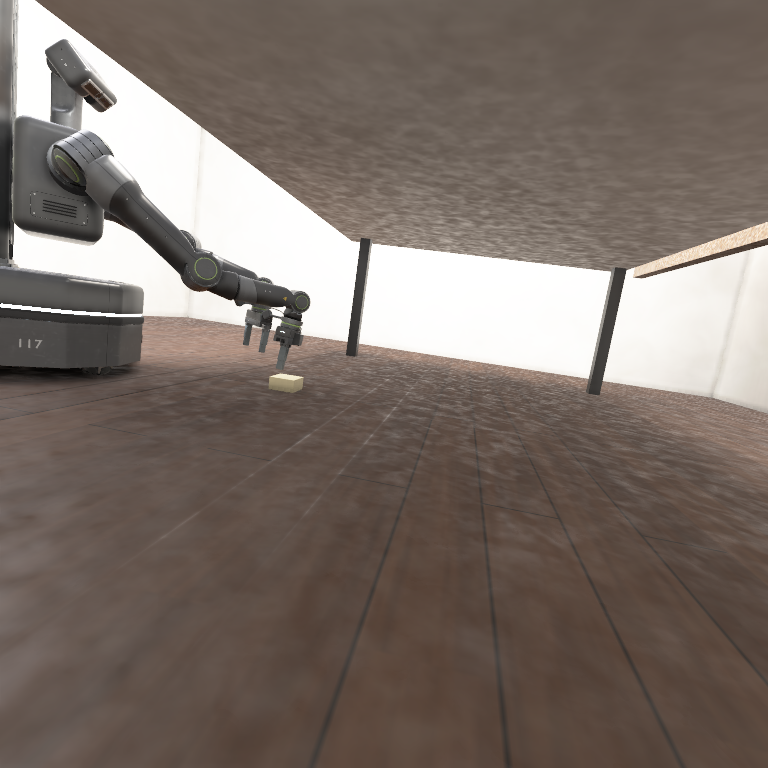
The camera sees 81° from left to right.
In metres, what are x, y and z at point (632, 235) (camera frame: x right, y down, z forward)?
(0.942, -0.563, 1.698)

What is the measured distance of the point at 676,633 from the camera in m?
0.452

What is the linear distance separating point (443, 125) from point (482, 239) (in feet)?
4.096

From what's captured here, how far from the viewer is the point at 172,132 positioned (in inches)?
141.16

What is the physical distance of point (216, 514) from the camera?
0.560m

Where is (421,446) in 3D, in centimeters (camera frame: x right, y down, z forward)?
(8.3, 13.9, 99.3)

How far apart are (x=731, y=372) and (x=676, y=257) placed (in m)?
1.518

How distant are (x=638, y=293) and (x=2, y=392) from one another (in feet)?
12.581

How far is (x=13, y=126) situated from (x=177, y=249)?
50.5cm

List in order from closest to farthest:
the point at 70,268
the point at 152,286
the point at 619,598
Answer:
the point at 619,598 < the point at 70,268 < the point at 152,286

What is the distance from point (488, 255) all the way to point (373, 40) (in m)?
2.016

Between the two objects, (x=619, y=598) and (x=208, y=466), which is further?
(x=208, y=466)

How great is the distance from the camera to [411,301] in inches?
149.39

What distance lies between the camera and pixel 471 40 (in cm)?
68.0

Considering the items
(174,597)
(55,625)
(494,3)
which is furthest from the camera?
(494,3)

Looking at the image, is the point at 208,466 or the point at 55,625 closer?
the point at 55,625

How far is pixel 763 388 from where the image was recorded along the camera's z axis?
2.927 m

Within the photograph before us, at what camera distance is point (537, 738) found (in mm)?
311

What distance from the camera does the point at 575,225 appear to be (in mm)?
1670

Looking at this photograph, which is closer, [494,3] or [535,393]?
[494,3]

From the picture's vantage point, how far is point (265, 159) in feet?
4.613

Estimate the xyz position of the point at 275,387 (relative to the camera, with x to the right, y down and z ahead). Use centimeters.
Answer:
(-33.4, 1.1, 137.9)

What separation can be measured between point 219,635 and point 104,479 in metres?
0.360
